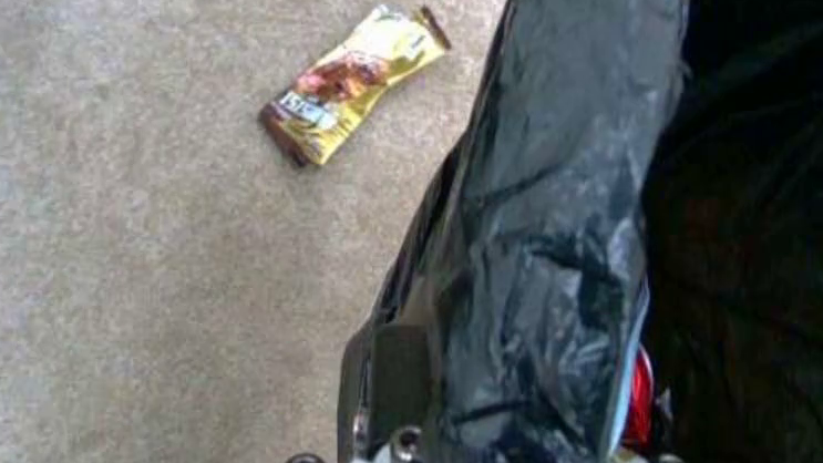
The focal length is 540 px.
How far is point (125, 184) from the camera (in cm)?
45.3
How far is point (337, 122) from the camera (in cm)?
51.7
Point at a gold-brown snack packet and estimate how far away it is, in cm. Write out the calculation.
Location: (351, 85)
Endpoints: (280, 147), (432, 13)
Apparent size = √((432 - 280)² + (147 - 13)²) = 203 px
Physical size ≈ 19.8 cm
Distance from the camera = focal length × physical size / apparent size = 540 × 19.8 / 203 = 52.7 cm
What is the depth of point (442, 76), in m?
0.603
